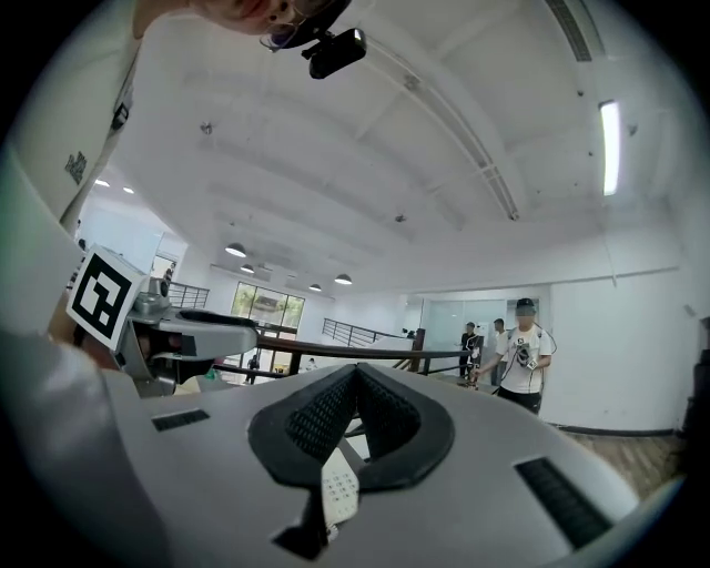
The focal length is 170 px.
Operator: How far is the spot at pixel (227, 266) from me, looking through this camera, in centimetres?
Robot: 649.9 cm
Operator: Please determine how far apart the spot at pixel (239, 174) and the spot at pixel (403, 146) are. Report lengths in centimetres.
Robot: 360.6 cm
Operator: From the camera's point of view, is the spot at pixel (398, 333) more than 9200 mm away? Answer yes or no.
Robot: no
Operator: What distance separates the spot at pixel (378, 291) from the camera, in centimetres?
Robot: 546.3 cm
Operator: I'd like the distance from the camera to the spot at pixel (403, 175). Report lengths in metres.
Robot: 2.494 m
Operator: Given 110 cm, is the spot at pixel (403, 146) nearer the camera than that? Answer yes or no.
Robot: no
